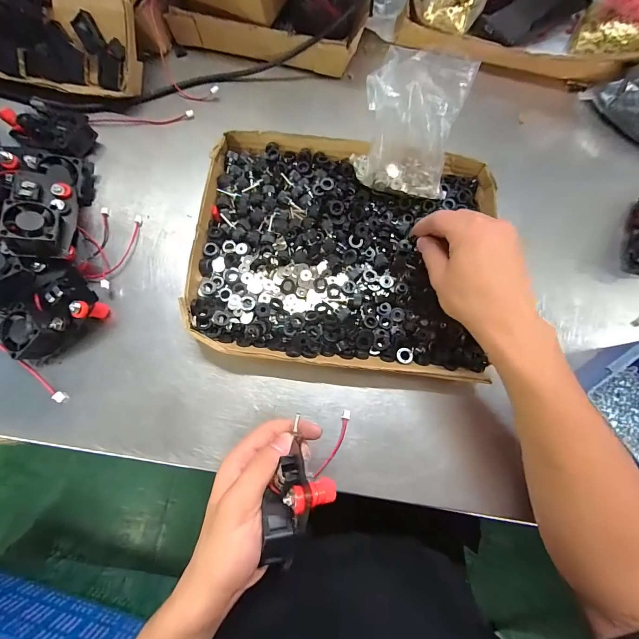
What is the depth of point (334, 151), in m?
0.349
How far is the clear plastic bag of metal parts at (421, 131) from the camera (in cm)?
33.8
